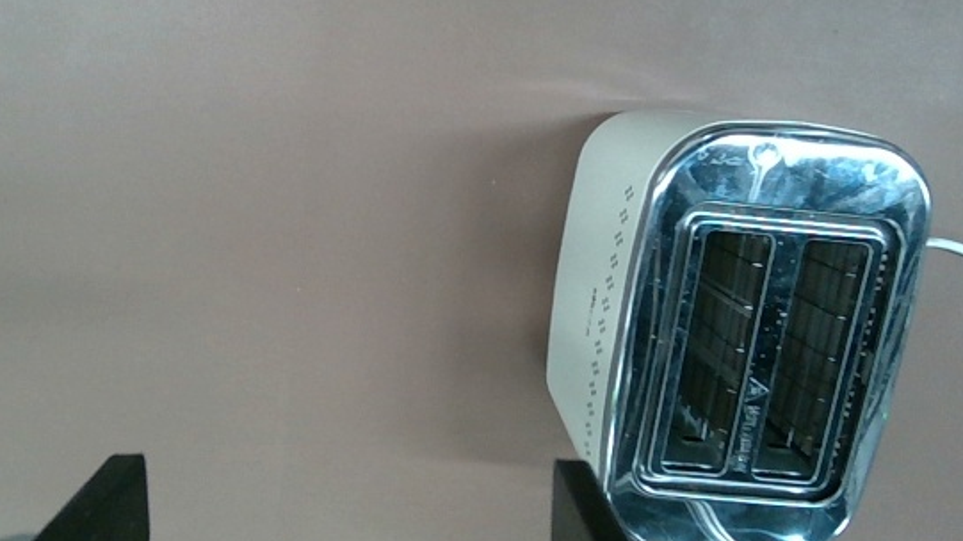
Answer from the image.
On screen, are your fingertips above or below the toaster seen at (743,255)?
below

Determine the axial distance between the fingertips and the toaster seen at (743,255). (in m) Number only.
0.205

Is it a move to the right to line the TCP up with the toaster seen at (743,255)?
yes

